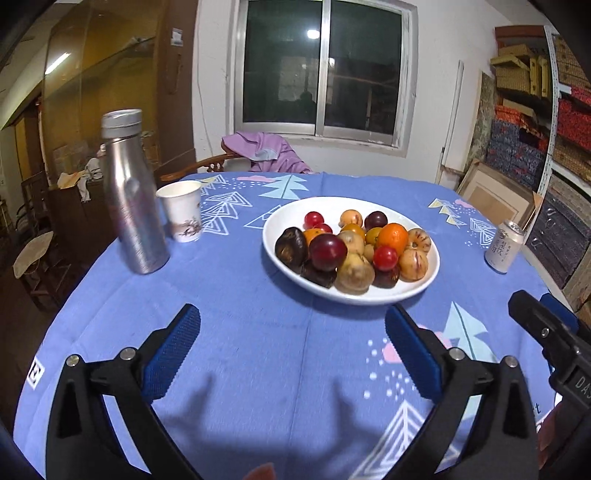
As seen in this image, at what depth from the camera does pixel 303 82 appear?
1192mm

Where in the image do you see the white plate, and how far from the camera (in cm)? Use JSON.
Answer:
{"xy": [425, 284], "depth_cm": 22.2}

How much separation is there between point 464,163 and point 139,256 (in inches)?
71.87

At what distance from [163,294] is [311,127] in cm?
141.3

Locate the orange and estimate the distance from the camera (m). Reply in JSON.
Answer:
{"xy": [392, 236], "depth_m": 0.258}

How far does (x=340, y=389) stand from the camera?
0.548 ft

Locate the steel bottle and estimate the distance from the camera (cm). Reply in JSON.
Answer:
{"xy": [131, 196], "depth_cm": 21.3}

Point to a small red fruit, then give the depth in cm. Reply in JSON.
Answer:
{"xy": [385, 257], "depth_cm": 24.0}

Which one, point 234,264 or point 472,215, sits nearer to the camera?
point 234,264

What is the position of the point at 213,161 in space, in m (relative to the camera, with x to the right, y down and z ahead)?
(-0.398, -0.418, 1.054)

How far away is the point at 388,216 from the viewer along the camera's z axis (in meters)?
0.381

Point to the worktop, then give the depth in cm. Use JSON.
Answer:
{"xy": [240, 295], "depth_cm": 25.4}

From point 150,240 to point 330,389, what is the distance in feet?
0.892

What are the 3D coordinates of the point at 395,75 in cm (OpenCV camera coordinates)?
(68.4, -111.2, 107.8)

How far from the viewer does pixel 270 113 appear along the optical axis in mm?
1331

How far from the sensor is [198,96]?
1.109 metres

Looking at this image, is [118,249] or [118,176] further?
[118,249]

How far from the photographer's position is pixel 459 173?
4.080 ft

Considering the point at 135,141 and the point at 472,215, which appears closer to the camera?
the point at 135,141

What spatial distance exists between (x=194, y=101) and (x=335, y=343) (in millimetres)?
1497

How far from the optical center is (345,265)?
9.39 inches

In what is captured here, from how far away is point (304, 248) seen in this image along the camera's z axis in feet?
0.847
